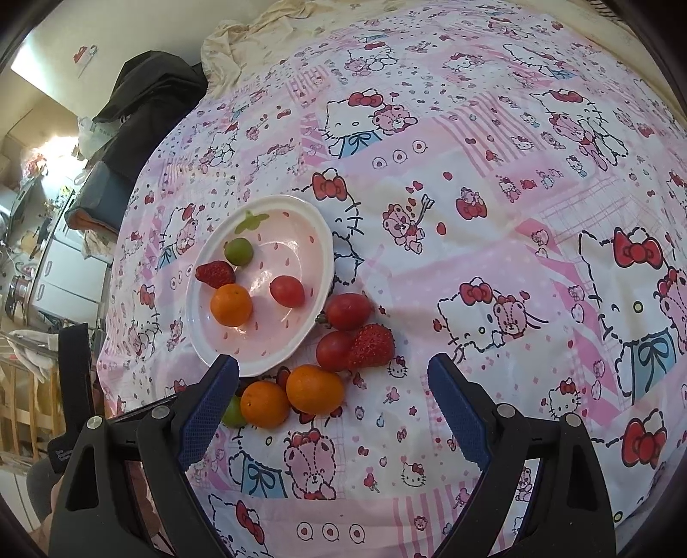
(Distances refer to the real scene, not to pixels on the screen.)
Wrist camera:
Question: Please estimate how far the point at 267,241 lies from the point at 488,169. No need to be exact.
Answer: 245 mm

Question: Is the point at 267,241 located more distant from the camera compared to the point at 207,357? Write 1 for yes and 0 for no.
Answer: 1

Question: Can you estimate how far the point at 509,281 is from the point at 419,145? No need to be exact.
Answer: 157 mm

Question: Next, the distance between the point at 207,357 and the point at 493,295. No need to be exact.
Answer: 267 mm

